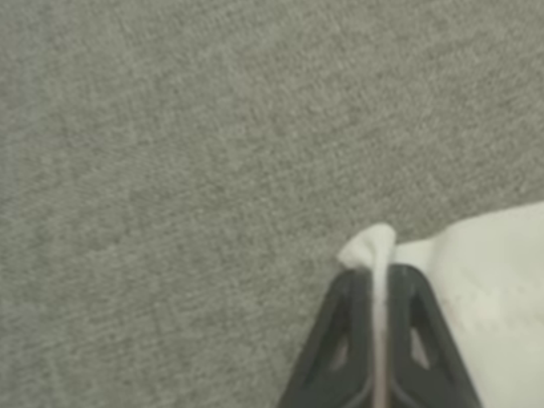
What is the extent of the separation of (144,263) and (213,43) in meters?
0.05

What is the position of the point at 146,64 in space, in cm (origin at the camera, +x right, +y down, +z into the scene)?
(-2.3, -2.6, 12.8)

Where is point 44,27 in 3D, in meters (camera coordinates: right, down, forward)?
(-0.046, -0.036, 0.141)

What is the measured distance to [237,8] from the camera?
5.15 inches

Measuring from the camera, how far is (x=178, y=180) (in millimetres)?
112

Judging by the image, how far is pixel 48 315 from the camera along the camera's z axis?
10.4 centimetres

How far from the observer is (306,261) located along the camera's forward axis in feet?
0.33

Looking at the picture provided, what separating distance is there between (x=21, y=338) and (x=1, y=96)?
2.03 inches

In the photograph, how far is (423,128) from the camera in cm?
10.7

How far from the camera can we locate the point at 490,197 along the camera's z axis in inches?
3.93

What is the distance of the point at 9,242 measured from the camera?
0.11m

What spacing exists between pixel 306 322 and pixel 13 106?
73 mm

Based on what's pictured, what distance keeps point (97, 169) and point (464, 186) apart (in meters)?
0.06

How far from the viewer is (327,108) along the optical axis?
113 millimetres

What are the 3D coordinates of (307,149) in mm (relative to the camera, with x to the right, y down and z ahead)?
(6, -9, 110)

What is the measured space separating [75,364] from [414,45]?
0.08 metres

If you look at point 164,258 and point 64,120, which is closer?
point 164,258

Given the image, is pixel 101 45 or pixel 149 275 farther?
pixel 101 45

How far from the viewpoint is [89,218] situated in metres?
0.11

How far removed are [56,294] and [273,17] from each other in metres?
0.06
